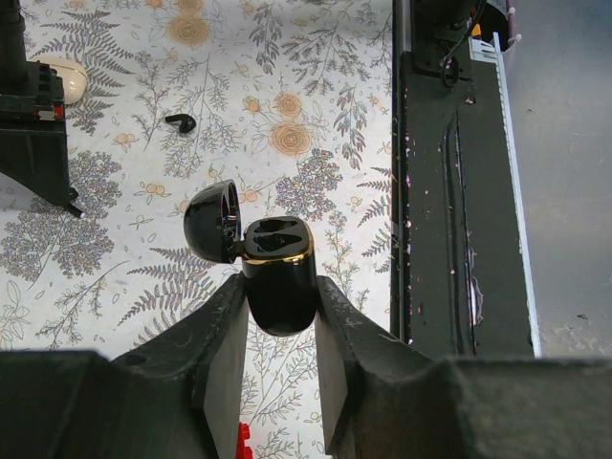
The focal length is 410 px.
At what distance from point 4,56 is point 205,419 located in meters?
0.294

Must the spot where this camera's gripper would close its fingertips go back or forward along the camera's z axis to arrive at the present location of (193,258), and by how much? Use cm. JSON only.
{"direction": "forward", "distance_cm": 20.8}

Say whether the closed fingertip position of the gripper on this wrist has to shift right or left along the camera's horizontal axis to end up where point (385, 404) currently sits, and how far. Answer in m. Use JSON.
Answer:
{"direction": "right", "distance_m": 0.018}

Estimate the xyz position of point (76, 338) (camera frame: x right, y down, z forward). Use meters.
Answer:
(-0.183, 0.087, 0.315)

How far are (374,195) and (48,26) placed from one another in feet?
1.249

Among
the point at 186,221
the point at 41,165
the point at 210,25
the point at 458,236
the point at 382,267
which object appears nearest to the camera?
the point at 186,221

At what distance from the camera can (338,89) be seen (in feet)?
1.497

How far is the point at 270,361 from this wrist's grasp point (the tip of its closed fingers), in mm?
211

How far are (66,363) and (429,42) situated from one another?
544mm

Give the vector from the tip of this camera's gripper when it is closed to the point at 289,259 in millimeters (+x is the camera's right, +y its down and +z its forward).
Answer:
(4, -12, -31)

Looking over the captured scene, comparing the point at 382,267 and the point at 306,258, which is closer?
the point at 306,258

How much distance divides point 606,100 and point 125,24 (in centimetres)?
58.1

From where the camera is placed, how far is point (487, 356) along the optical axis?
374mm

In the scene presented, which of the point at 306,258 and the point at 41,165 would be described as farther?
the point at 41,165

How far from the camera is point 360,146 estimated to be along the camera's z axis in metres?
0.434

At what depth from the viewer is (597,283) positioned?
0.426 m

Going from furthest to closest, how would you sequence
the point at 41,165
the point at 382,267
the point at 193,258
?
the point at 382,267 → the point at 193,258 → the point at 41,165

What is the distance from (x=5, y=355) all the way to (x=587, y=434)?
0.151ft

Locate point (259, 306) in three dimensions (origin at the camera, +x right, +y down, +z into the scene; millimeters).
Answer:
(-14, 23, 123)

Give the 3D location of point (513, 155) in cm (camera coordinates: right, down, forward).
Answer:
(22.9, -8.2, 46.6)

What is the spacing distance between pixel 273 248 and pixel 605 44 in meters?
0.657

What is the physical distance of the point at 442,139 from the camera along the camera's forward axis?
0.457 metres

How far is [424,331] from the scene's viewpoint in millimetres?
374

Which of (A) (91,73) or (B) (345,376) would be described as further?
(A) (91,73)

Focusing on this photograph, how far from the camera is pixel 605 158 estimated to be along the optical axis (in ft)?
1.615

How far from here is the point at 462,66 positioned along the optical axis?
495 millimetres

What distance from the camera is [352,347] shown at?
8.3cm
